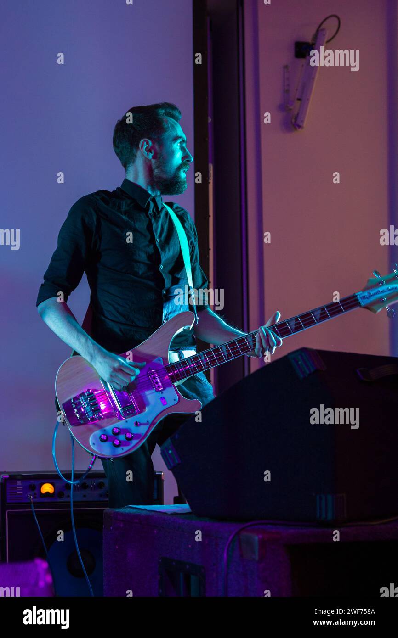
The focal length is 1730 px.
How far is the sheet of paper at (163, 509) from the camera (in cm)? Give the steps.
Opposite edges: (129, 508), (189, 507)
Real span ≈ 15.5 cm
Span in the image = sqrt((189 - 129)^2 + (508 - 507)^2) = 60 px
Depth = focal length * real span / span in the image = 1730 * 15.5 / 60 = 446.9 cm
